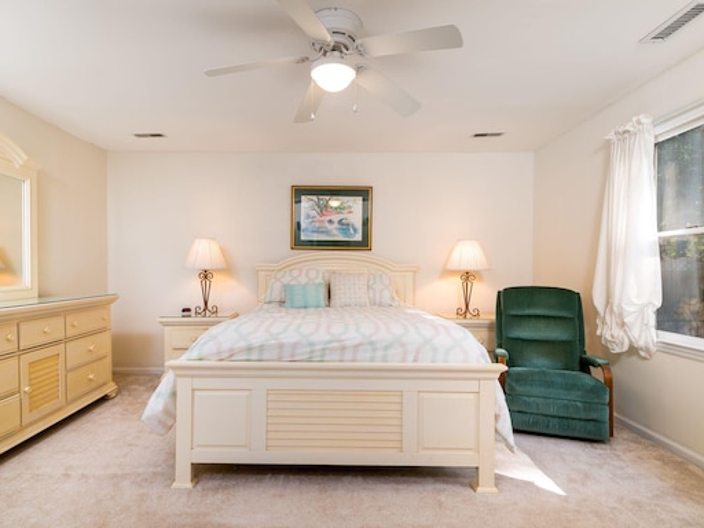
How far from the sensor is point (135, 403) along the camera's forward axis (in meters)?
3.25

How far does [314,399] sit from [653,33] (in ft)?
8.82

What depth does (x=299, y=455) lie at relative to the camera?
6.73 ft

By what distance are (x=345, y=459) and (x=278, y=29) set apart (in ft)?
7.62

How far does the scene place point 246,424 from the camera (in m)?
2.04

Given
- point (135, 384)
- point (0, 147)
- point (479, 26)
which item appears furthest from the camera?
point (135, 384)

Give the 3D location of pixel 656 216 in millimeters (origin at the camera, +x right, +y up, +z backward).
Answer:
(2092, 324, -2774)

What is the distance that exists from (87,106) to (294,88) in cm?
171

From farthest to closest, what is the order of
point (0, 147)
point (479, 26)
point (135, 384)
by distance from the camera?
point (135, 384)
point (0, 147)
point (479, 26)

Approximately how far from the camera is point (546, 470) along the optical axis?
7.51ft

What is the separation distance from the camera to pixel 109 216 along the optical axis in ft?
13.7

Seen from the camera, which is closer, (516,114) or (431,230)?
(516,114)

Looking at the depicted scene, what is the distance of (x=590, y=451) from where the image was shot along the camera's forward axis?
8.38ft

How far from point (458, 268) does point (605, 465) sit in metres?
2.09

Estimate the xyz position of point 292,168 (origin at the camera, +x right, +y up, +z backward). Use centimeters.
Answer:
(-67, 106, -426)

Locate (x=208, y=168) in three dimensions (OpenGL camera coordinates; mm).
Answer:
(-1603, 1058, -4212)

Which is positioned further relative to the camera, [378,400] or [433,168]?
[433,168]

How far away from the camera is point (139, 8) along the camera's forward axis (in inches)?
73.0

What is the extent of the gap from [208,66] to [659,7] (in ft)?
8.03

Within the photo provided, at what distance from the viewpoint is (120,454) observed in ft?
7.65

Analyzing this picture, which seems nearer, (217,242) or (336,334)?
(336,334)

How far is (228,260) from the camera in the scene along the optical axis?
13.9 feet

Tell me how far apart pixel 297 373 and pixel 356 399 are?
35 centimetres
